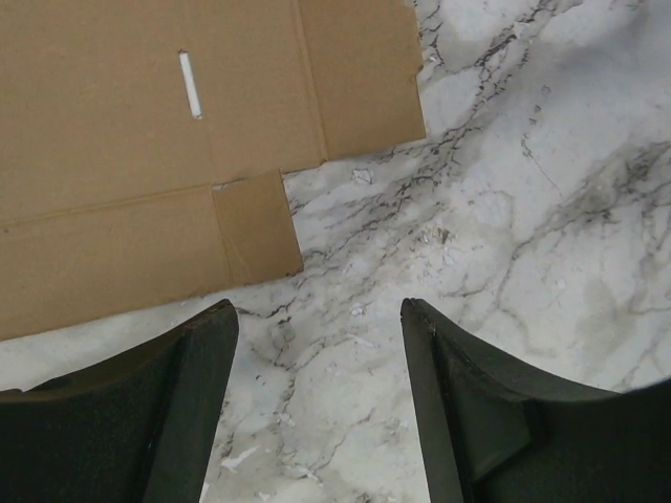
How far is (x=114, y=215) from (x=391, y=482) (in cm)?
20.2

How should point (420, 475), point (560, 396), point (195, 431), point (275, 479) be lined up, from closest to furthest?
point (560, 396), point (195, 431), point (275, 479), point (420, 475)

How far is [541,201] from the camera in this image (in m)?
0.239

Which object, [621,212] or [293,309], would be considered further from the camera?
[621,212]

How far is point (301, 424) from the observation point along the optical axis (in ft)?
0.703

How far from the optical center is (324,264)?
8.24 inches

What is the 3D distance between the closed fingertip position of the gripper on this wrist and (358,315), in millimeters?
71

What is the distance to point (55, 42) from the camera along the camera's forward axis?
170mm

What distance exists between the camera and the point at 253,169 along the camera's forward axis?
196 millimetres

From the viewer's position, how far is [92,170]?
178 mm

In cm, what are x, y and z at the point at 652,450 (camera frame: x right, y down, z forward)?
(2.9, 1.8, 3.8)

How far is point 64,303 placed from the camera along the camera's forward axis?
180 millimetres

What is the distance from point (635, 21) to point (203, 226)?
27.9 centimetres

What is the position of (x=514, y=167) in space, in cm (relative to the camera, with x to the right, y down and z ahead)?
(9.9, -5.1, 23.3)

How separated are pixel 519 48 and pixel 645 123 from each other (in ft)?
0.330

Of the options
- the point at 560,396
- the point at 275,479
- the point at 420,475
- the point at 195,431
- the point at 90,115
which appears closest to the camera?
the point at 560,396

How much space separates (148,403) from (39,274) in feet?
0.448

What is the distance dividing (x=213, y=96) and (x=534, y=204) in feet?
0.604

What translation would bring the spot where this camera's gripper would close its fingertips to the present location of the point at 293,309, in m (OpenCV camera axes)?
(-0.016, 0.008, 0.058)

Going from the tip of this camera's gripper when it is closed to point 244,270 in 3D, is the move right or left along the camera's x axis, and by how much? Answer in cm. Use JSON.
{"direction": "left", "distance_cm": 3.8}

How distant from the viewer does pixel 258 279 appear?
7.89 inches

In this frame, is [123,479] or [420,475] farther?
[420,475]

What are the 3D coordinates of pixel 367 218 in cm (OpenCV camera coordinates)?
(1.4, -2.0, 21.3)

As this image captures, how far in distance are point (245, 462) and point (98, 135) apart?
0.171m

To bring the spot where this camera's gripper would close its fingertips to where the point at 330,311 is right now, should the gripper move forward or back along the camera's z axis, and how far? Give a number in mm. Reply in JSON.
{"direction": "forward", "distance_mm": 63}

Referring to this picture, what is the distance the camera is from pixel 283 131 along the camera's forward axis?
0.649 ft
